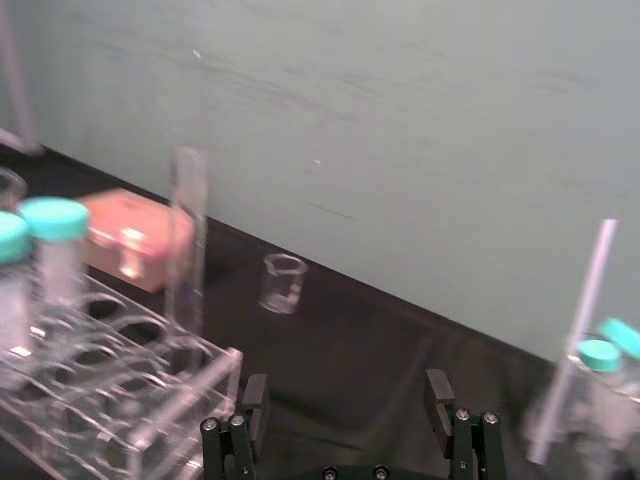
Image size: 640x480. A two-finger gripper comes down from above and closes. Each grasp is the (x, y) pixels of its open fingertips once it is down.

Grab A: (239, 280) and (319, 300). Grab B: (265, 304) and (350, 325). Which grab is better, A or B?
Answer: A

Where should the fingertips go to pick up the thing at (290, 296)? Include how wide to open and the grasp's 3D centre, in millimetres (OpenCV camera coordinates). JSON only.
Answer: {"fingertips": [[251, 283], [309, 294]], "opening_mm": 61, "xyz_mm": [-45, 44, 412]}

